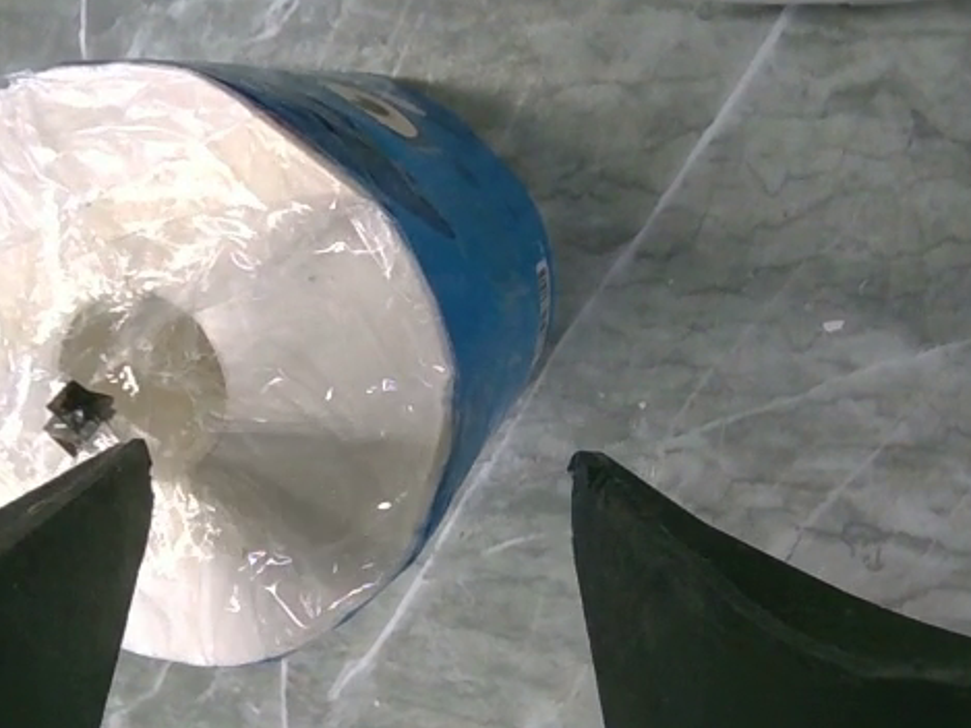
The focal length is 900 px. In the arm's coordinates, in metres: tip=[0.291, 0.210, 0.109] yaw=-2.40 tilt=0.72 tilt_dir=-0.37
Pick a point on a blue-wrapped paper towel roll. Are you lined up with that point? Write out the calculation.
Blue-wrapped paper towel roll: pixel (222, 249)
Going straight down, the gripper lands at: (354, 466)
Error right in the image ≈ -0.020 m
Error up in the image ≈ 0.036 m
Image right, in the arm's axes = (cos(yaw), sin(yaw)) = (cos(-2.40), sin(-2.40)) = (-0.737, -0.675)
Image up, in the arm's axes = (-sin(yaw), cos(yaw)) = (0.675, -0.737)
Move = error right × image right + error up × image up = -0.020 × (-0.737, -0.675) + 0.036 × (0.675, -0.737) = (0.039, -0.013) m
Target = tip + move = (0.291, 0.210) + (0.039, -0.013) = (0.330, 0.197) m
Length of the move = √(0.039² + (-0.013)²) = 0.041 m
Lined up (within 0.02 m)? 0.041 ≥ 0.02, so no
